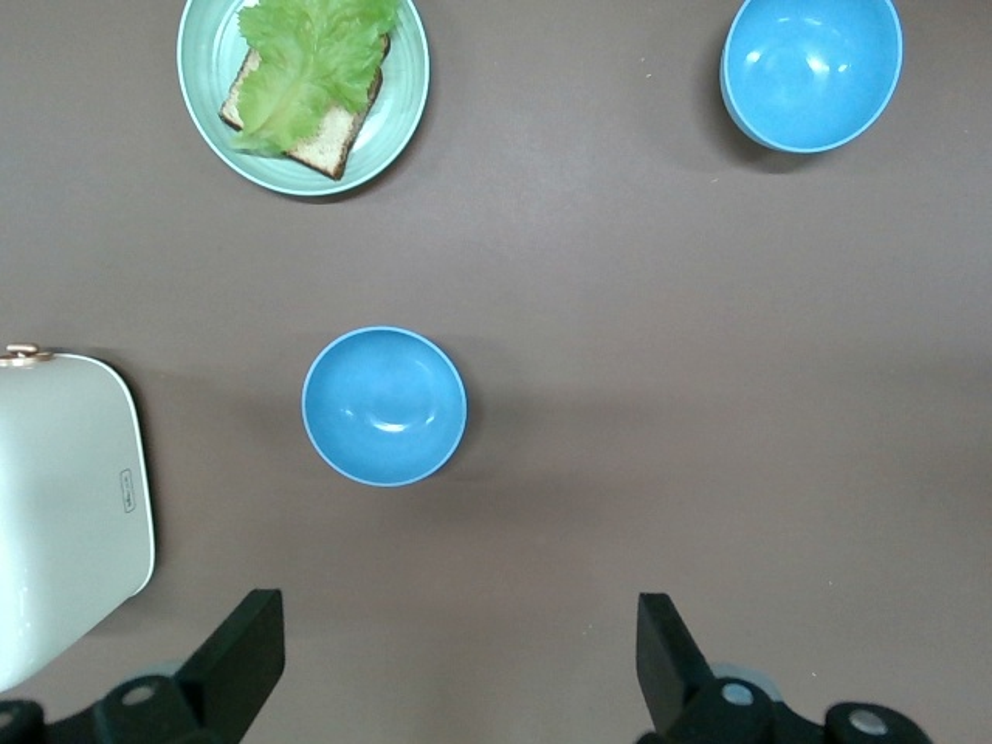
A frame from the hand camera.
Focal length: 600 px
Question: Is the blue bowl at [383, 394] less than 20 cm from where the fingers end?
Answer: No.

